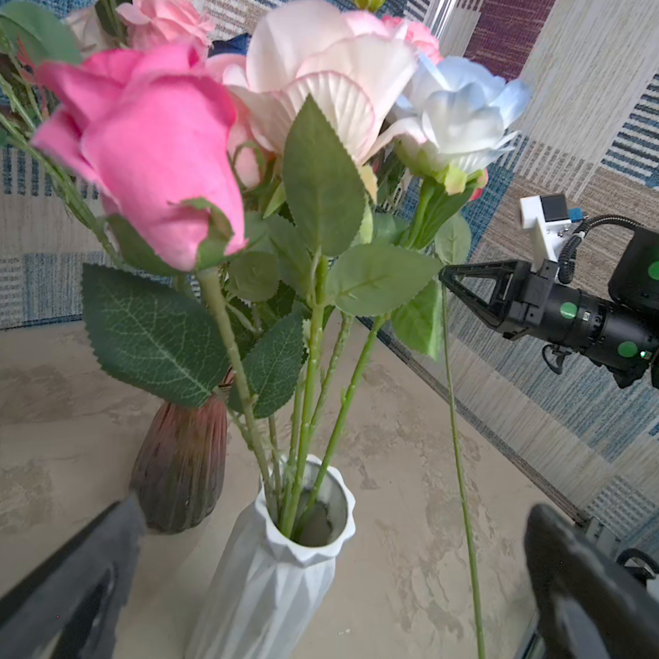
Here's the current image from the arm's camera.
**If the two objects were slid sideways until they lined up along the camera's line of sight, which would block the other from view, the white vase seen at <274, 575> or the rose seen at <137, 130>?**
The rose

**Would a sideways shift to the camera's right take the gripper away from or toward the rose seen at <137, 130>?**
Away from

